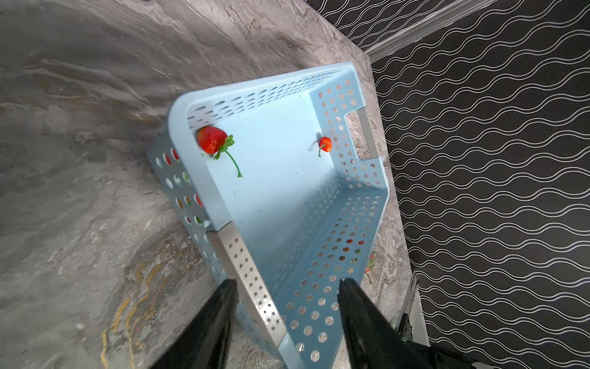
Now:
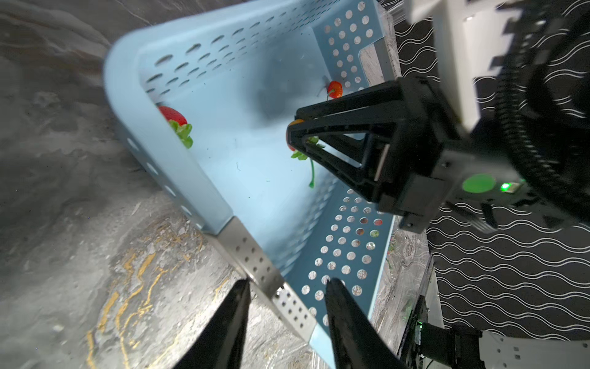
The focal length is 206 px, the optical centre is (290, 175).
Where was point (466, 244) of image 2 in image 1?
[445, 262]
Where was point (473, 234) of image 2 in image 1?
[450, 252]
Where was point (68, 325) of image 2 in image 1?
[88, 324]
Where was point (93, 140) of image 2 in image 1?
[117, 169]
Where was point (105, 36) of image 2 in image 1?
[131, 87]
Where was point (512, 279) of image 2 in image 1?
[488, 295]
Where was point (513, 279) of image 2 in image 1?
[489, 294]
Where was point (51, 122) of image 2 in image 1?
[87, 155]
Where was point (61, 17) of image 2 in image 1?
[100, 74]
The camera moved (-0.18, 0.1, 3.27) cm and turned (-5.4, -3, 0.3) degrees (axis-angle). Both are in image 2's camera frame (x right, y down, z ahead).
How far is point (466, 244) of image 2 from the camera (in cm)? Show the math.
Same point in image 1: (445, 262)
Lens distortion: small
With the camera's turn undone = (445, 262) rotated by (5.4, 3, -0.3) degrees = (457, 242)
Parallax in x = 457 - 466 = -9 px, too small to triangulate
Depth by eye ≈ 65.0 cm
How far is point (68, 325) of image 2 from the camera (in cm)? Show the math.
Same point in image 1: (88, 324)
Lens distortion: small, but non-square pixels can throw off triangulation
Depth by eye ≈ 10.4 cm
